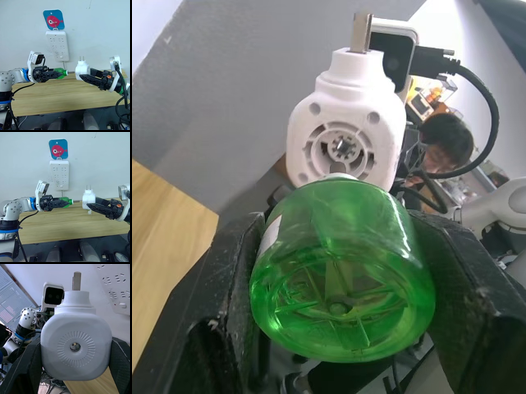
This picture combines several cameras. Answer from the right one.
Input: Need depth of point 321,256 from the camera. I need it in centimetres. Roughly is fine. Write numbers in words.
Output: Seven centimetres
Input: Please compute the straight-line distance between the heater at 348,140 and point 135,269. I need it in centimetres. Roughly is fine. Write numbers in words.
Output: Thirty-seven centimetres
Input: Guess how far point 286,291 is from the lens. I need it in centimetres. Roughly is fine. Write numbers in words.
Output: Seven centimetres
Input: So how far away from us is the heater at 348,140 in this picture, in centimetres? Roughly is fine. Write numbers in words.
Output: Fourteen centimetres
